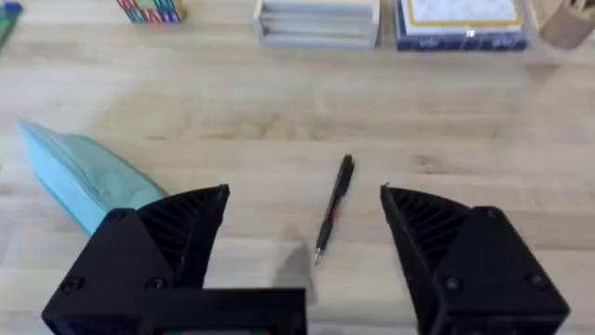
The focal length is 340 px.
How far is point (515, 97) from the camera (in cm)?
48.4
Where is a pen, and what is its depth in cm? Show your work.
Pixel: (346, 170)
Opposite edges: (315, 264), (351, 156)
Apparent span = √((351 − 315)² + (264 − 156)²) = 114 px
Physical span ≈ 14.3 cm
Distance from the camera = focal length × physical span / apparent span = 340 × 14.3 / 114 = 42.6 cm
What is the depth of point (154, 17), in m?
0.568
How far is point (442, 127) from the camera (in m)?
0.468
